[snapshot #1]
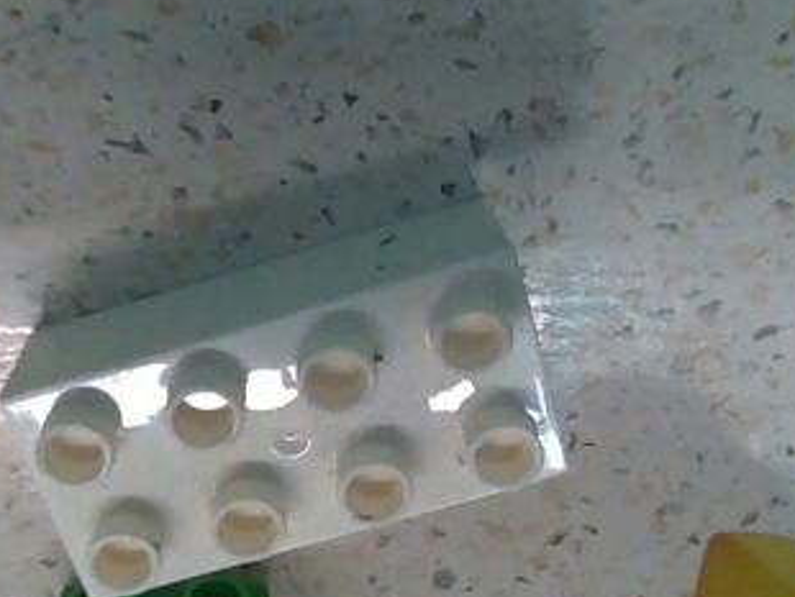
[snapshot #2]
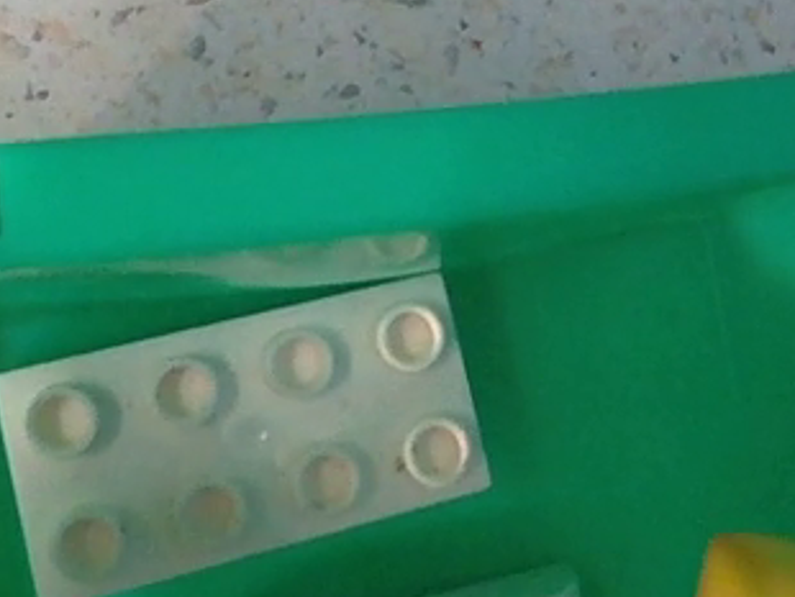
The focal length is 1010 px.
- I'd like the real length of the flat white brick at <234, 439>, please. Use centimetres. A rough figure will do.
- Around 6 cm
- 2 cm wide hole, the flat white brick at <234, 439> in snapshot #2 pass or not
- No
